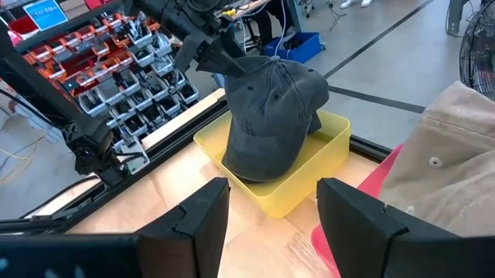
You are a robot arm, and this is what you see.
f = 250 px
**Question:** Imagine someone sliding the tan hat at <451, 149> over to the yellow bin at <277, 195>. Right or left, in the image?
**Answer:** Left.

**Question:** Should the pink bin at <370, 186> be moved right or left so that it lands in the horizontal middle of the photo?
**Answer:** Left.

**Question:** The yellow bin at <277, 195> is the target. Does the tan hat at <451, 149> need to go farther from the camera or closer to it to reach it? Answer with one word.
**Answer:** Farther.

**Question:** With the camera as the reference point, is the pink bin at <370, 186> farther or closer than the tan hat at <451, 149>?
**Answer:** Farther.

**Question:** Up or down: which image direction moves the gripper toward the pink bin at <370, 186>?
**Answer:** Down.

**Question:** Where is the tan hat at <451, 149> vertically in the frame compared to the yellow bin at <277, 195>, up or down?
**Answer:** Up.

